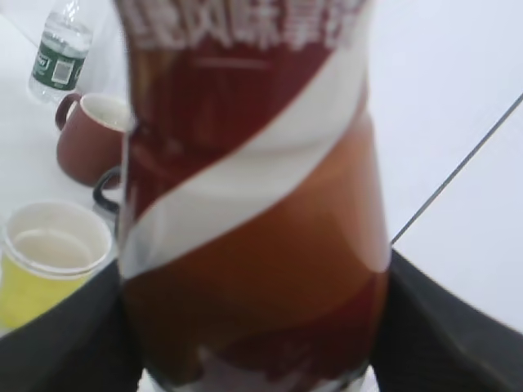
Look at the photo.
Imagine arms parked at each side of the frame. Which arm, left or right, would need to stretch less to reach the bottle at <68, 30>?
left

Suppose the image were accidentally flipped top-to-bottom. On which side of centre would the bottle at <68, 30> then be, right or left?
left

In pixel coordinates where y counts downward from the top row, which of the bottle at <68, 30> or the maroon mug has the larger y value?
the maroon mug

